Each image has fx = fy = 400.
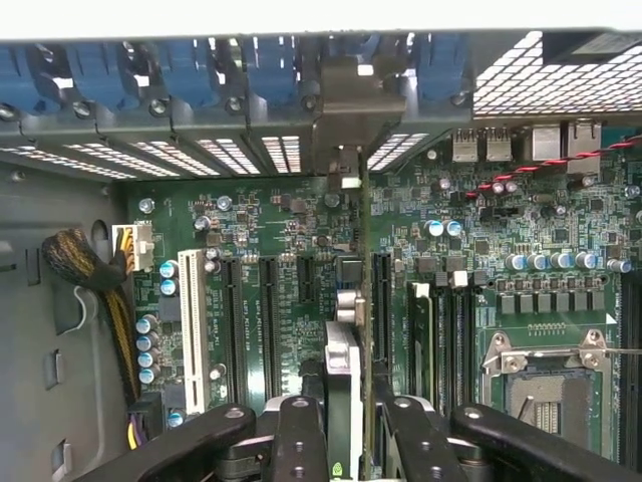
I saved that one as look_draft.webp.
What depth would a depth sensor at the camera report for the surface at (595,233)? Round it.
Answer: 9 in
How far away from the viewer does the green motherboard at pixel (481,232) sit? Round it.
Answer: 9 in
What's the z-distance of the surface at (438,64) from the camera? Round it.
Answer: 4 in
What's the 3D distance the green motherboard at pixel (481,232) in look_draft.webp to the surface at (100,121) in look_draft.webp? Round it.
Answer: 8 in
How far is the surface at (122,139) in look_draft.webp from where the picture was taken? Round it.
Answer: 5 in
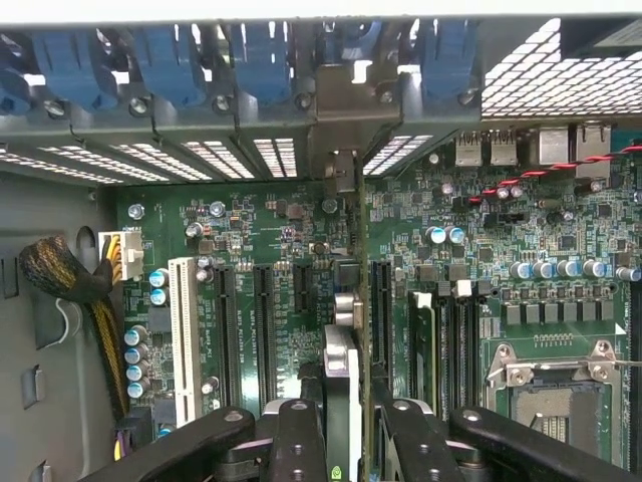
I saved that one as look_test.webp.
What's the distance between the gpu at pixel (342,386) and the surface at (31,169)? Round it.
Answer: 5 in
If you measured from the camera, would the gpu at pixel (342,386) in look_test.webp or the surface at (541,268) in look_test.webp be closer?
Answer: the gpu at pixel (342,386) in look_test.webp
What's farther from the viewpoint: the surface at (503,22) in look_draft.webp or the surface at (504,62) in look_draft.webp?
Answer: the surface at (504,62) in look_draft.webp
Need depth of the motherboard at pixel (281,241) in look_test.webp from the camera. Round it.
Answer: 8 in
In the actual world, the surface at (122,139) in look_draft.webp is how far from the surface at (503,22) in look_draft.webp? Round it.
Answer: 4 in
